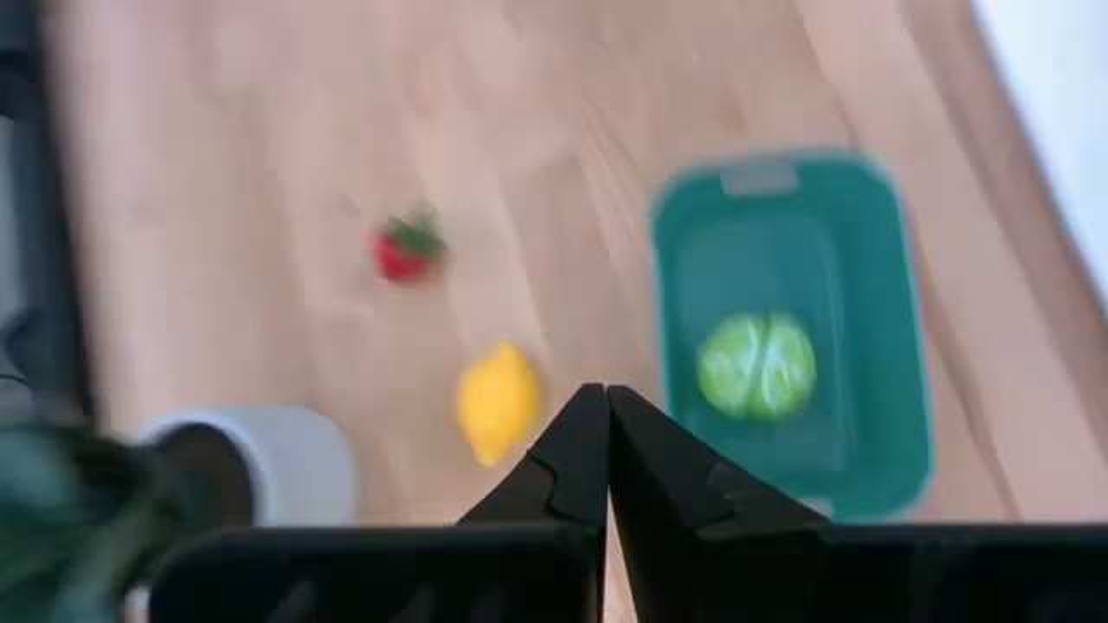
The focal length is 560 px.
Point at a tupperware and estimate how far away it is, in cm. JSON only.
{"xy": [857, 260], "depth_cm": 27.9}
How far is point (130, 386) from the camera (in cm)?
37.2
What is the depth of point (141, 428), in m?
0.365
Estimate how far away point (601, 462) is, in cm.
7.3
